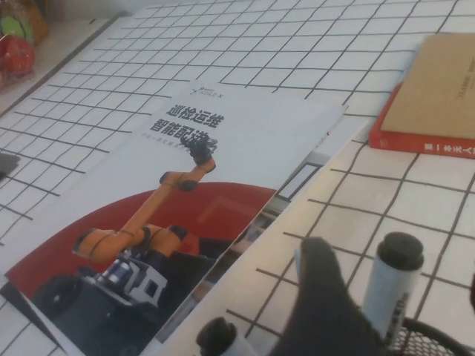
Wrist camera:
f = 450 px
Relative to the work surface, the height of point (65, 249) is 3.8 cm.
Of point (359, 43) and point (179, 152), point (359, 43) is lower.
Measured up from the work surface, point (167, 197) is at 3.8 cm.
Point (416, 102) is 2.3 cm above the work surface.
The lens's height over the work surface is 27.2 cm.
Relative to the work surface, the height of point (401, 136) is 1.6 cm.
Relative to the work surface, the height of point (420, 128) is 2.1 cm.
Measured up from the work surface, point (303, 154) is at 3.8 cm.
